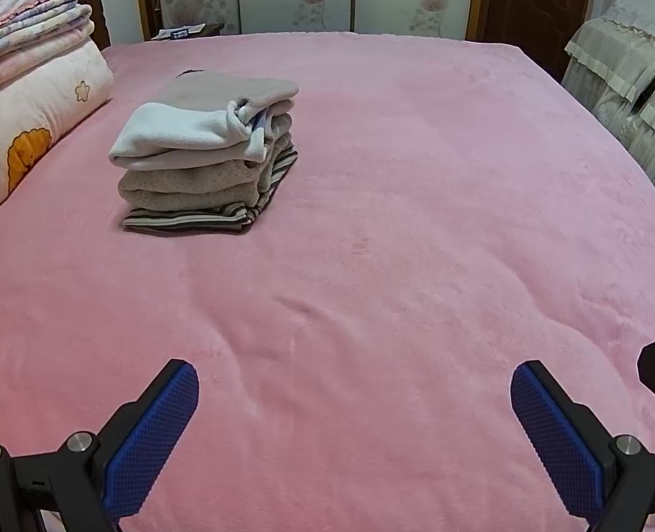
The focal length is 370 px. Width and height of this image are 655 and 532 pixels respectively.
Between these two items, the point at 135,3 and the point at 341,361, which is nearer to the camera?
the point at 341,361

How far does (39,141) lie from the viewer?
729 millimetres

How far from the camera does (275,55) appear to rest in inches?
46.23

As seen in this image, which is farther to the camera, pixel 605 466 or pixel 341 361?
pixel 341 361

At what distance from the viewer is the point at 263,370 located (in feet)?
1.242

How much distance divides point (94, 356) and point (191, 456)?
18.8 centimetres

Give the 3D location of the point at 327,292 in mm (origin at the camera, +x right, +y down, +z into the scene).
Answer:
(0, 32, 448)

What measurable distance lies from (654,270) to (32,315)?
98.1 centimetres

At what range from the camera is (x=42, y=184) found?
66.0 cm

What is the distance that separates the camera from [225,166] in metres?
0.490

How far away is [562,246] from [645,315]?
0.172m

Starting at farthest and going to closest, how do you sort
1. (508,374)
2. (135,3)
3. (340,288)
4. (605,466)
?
(135,3)
(340,288)
(508,374)
(605,466)

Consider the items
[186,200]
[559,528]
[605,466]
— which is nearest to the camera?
[605,466]

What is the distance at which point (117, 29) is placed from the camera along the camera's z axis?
1.682m

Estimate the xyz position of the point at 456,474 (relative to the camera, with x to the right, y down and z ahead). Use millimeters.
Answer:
(116, 194, 292)

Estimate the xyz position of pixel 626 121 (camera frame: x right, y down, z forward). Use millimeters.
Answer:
(1181, -576, 1053)

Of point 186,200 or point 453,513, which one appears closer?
point 453,513

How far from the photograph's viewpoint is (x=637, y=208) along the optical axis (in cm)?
54.3

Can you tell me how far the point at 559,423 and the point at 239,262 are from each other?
1.470ft

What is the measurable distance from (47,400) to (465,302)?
1.759ft

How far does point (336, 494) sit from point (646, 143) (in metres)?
1.482

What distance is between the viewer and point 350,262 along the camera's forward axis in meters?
0.482

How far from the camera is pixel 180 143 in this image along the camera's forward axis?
1.488 feet
